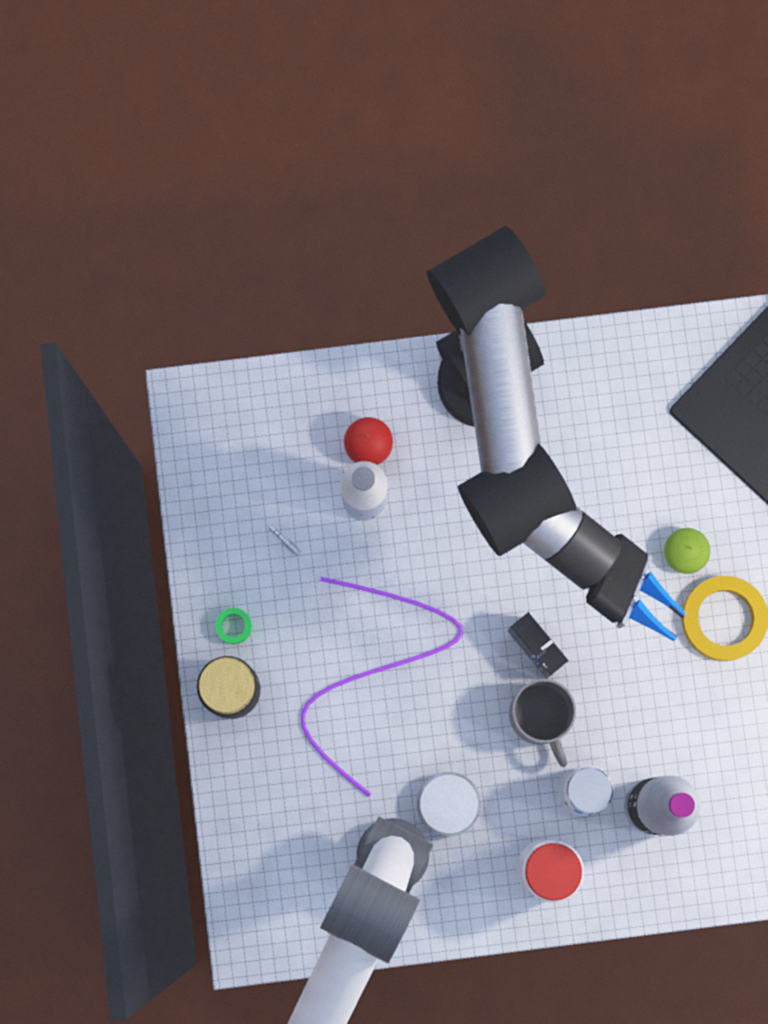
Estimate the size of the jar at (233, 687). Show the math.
Actual size ~ 8.4 cm
Opposite edges: (197, 687), (260, 687)
Size in the image = 260 - 197 = 63 px
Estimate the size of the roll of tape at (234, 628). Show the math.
Actual size ~ 4.7 cm
Opposite edges: (234, 608), (234, 643)
Size in the image = 643 - 608 = 35 px
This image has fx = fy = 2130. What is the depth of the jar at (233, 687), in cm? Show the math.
Depth = focal length * actual size / size in the image = 2130 * 8.4 / 63 = 284.0 cm
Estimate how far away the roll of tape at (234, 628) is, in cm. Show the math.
Depth = focal length * actual size / size in the image = 2130 * 4.7 / 35 = 286.0 cm
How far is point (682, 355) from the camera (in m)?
2.968
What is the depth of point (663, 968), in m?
3.645
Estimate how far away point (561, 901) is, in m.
2.735
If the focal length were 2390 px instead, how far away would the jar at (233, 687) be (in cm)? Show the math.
Depth = focal length * actual size / size in the image = 2390 * 8.4 / 63 = 318.7 cm
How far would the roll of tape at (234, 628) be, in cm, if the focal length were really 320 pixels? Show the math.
Depth = focal length * actual size / size in the image = 320 * 4.7 / 35 = 43.0 cm
